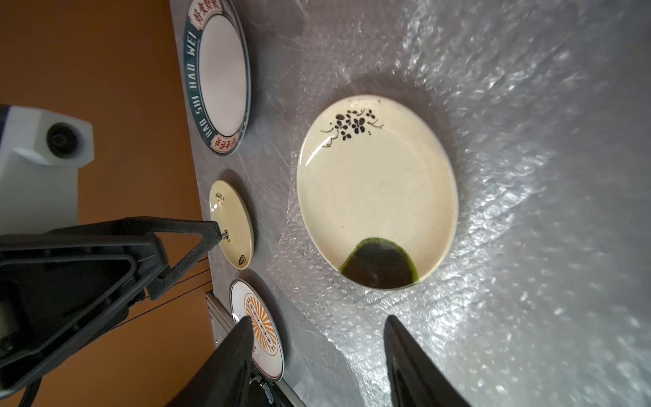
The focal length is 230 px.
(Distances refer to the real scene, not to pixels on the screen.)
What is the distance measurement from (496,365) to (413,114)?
0.590 feet

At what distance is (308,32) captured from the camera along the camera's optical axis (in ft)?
0.738

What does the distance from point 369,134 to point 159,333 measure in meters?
0.727

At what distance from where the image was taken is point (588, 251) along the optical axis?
12.3 centimetres

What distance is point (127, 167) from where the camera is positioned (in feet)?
1.580

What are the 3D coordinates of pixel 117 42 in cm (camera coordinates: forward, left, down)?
(43.7, 38.7, -28.2)

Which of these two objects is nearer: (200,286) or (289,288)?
(289,288)

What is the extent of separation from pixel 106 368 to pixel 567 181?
33.32 inches

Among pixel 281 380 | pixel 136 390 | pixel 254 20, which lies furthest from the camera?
pixel 136 390

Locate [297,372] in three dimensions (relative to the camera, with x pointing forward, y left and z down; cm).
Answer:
(38.2, 3.6, 26.9)

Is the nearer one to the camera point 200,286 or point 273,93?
point 273,93

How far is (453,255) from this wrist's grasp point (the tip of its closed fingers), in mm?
128

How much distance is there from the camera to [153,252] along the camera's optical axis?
0.409 ft

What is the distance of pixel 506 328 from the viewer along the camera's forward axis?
0.515ft

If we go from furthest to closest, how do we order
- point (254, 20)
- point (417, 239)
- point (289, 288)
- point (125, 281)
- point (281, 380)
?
point (281, 380)
point (289, 288)
point (254, 20)
point (417, 239)
point (125, 281)

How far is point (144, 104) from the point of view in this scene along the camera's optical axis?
1.569ft

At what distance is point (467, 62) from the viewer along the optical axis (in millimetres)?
143

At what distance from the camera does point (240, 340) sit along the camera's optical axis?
80 millimetres

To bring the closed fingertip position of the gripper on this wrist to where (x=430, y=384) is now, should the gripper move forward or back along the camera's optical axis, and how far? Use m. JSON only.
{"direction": "back", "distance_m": 0.033}

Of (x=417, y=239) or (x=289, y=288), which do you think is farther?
(x=289, y=288)

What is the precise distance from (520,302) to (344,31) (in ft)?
0.758

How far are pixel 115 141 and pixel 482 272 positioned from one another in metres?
0.625

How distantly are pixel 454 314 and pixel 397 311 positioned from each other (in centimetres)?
5.1

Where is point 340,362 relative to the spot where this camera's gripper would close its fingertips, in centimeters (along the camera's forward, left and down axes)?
(20.0, -2.8, 14.6)

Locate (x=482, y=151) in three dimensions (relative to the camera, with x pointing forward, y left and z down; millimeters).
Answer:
(146, -106, -29)

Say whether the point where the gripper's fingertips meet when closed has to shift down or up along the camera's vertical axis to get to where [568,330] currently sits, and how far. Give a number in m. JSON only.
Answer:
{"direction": "down", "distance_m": 0.022}

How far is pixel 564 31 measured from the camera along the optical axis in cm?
11.4
